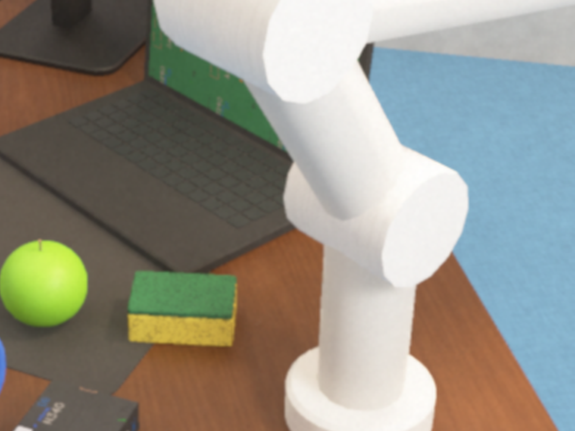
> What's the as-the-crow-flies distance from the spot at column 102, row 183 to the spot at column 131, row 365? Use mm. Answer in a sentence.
Measured point to point, the spot at column 102, row 183 and the spot at column 131, row 365 are 264 millimetres apart.
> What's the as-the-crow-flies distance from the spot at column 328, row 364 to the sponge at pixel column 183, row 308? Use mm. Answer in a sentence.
Measured point to point, the spot at column 328, row 364 and the sponge at pixel column 183, row 308 are 158 millimetres apart.
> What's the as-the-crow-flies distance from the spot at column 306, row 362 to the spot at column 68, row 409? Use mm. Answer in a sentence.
Measured point to point, the spot at column 306, row 362 and the spot at column 68, row 409 are 187 millimetres apart.
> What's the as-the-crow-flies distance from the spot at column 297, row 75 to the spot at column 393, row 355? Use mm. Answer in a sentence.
Measured point to point, the spot at column 297, row 75 and the spot at column 393, row 355 are 300 millimetres apart.
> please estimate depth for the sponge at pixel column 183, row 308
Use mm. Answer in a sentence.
The sponge at pixel column 183, row 308 appears at a camera distance of 1130 millimetres.
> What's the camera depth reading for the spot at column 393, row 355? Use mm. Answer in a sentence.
Measured from the camera, the spot at column 393, row 355 is 1012 millimetres away.
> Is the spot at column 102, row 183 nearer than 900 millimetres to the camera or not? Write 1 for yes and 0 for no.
0
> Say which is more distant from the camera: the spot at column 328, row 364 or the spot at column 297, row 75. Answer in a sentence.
Of the spot at column 328, row 364 and the spot at column 297, row 75, the more remote from the camera is the spot at column 328, row 364.
